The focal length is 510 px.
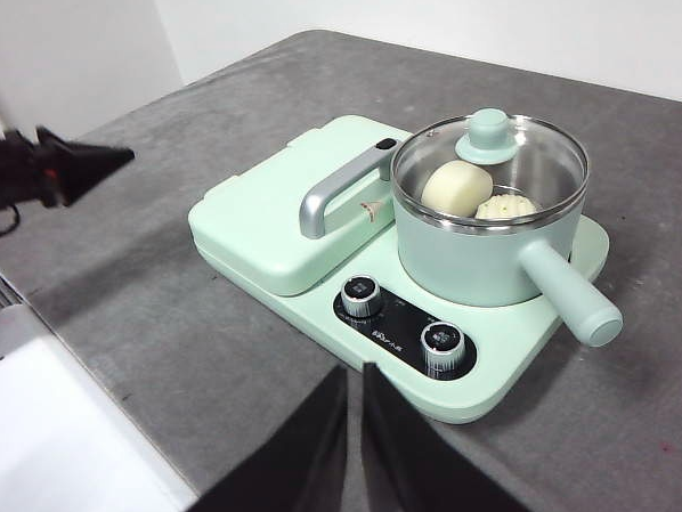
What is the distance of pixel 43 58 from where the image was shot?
4.517 ft

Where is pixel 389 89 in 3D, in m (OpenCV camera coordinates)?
(0.081, -0.279, 0.861)

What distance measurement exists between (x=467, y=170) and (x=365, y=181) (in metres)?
0.10

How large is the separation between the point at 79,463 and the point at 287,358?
0.19 meters

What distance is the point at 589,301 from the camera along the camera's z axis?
330 millimetres

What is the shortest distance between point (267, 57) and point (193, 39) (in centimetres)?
59.4

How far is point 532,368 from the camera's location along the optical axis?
0.44 m

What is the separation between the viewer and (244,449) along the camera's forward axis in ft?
1.38

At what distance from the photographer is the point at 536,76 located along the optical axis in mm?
820

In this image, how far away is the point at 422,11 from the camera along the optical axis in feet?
3.05

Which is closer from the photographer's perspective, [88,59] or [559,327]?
[559,327]

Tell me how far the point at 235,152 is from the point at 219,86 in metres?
0.26

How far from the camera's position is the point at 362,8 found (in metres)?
1.02

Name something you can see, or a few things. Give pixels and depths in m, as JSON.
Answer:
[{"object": "chrome handle", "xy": [338, 187], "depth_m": 0.458}, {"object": "small steamer", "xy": [488, 230], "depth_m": 0.369}]

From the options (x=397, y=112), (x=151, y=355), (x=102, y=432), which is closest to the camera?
(x=102, y=432)

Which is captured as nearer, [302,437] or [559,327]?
[302,437]

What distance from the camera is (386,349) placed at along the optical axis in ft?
1.32

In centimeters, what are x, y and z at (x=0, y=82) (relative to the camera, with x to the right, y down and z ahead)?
(-86.7, -44.2, 133.2)
